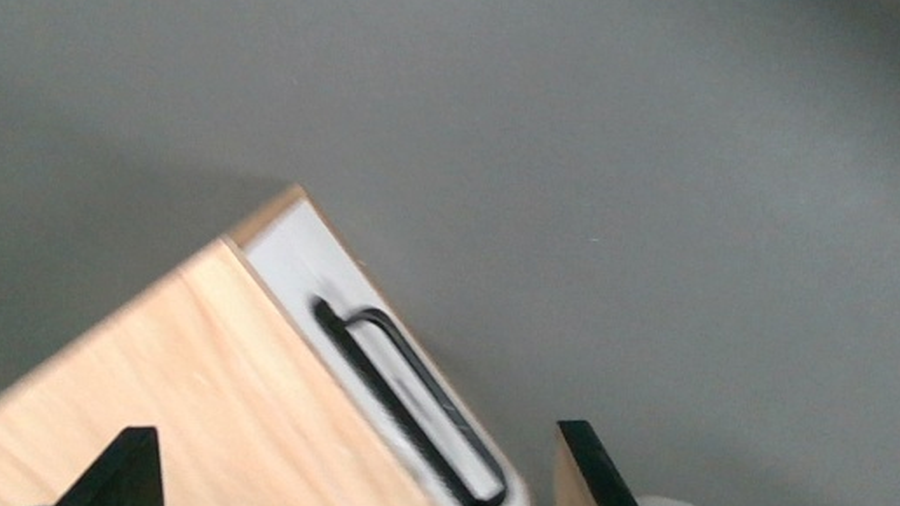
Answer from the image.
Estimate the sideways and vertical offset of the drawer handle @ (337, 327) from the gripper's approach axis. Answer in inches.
1.2 inches to the left; 1.3 inches down.
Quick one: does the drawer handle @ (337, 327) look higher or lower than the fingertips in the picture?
Higher.
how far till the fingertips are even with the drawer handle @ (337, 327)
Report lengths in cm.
26.0 centimeters.
